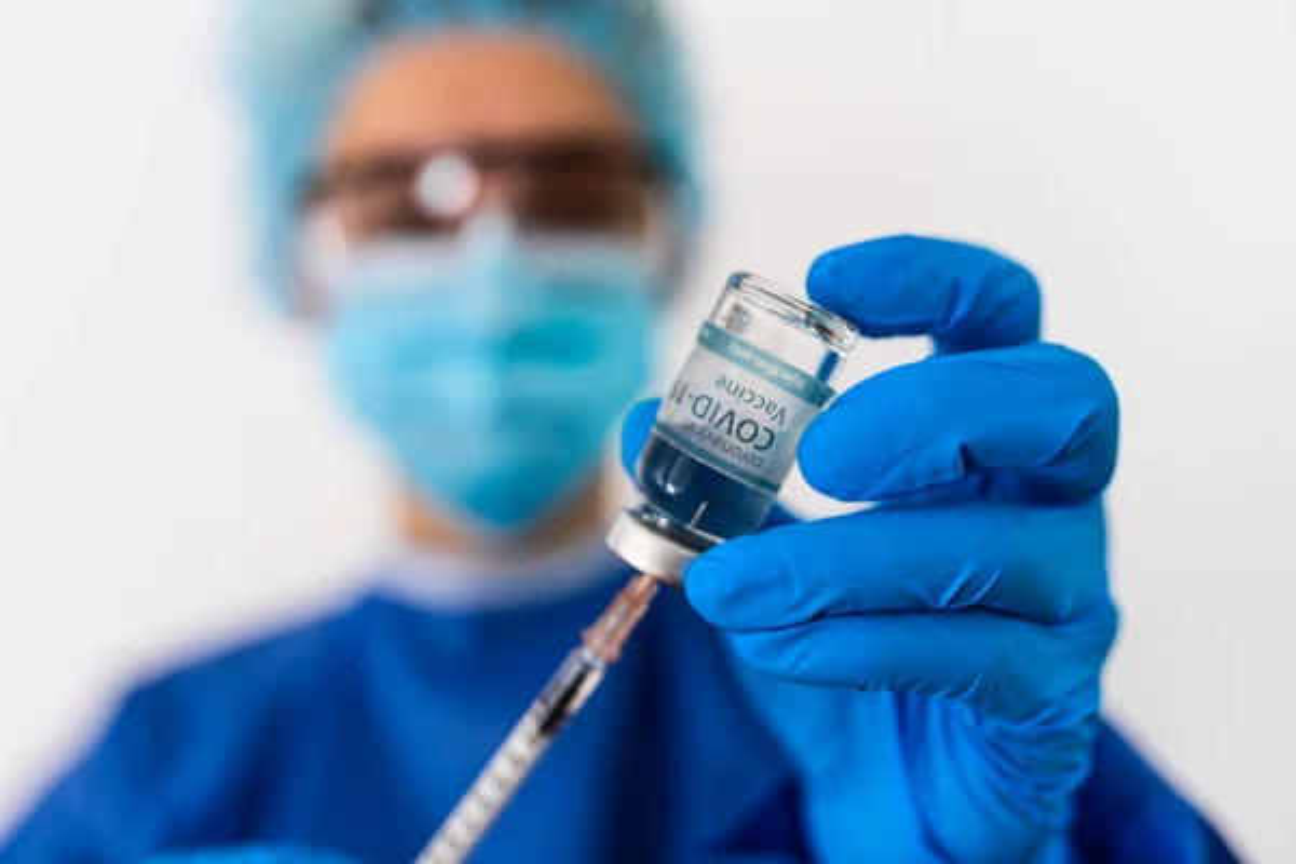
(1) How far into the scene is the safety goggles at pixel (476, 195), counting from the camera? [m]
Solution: 0.701 m
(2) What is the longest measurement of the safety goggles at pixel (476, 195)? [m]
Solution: 0.150 m
